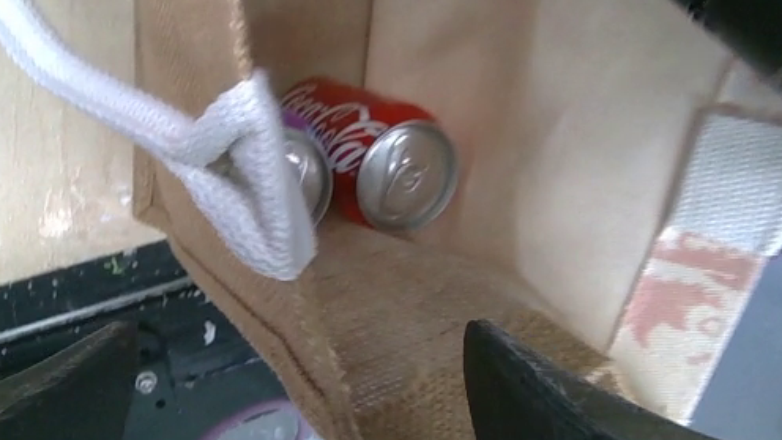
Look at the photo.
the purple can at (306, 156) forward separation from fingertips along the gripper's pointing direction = 5 inches
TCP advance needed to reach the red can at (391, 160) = 5 inches
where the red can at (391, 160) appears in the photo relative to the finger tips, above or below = above
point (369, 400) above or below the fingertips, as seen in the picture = below
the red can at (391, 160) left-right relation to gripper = right
